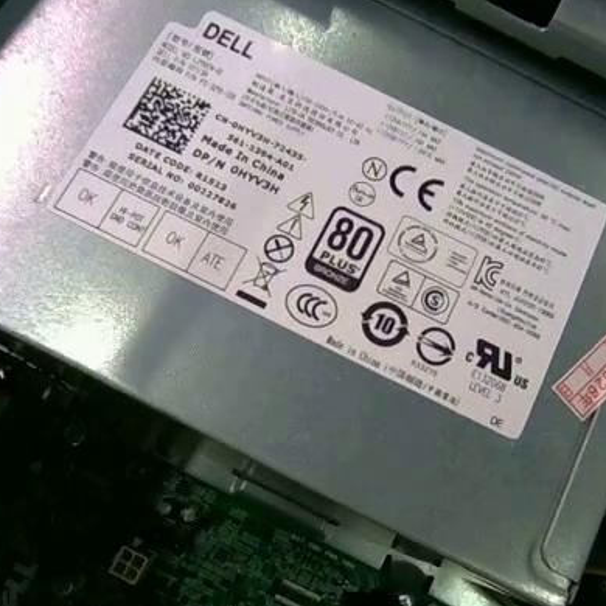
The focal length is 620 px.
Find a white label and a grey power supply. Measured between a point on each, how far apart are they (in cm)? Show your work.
White label: pixel (337, 213), depth ≈ 9.5 cm
Grey power supply: pixel (353, 306), depth ≈ 9.2 cm
Gap across the image ≈ 1.5 cm
Depth gap = 9.5 − 9.2 = 0.3 cm
Total distance = √(gap across the image² + depth gap²) = √(1.5² + 0.3²) = 1.5 cm
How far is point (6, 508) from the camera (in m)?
0.214
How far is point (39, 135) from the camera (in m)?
0.093
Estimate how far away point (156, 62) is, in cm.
9.7
